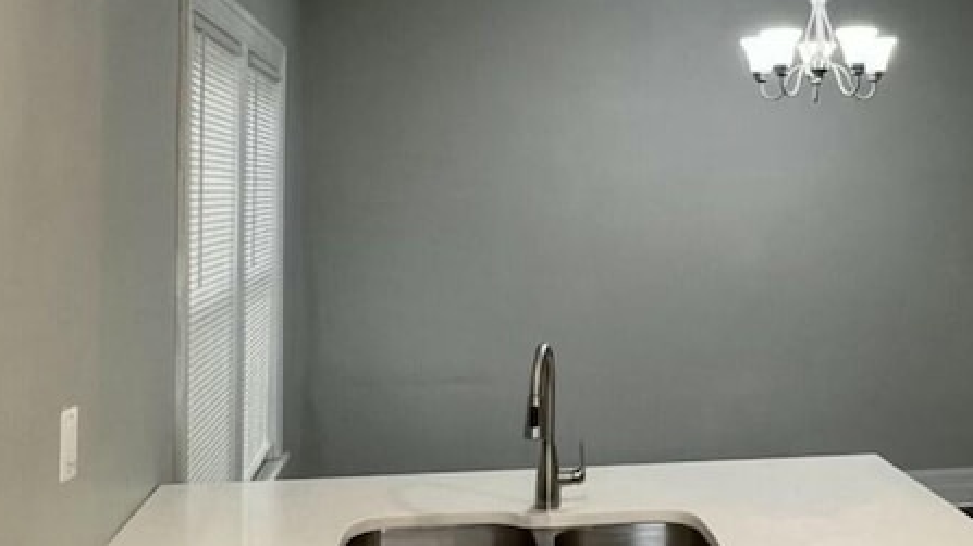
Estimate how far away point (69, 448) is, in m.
1.969
